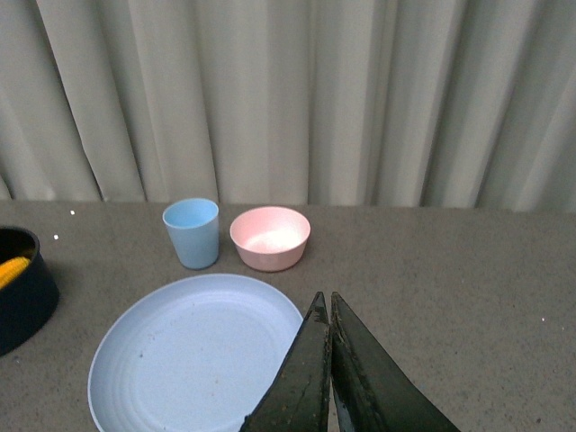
i need the depth for the spot at (310, 359)
Report lengths in mm. Leave out the unit. 73
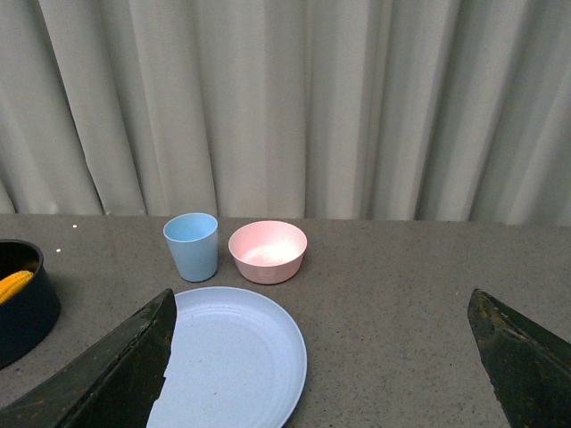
i need the depth for the spot at (65, 310)
Report lengths in mm. Leave out the unit. 487
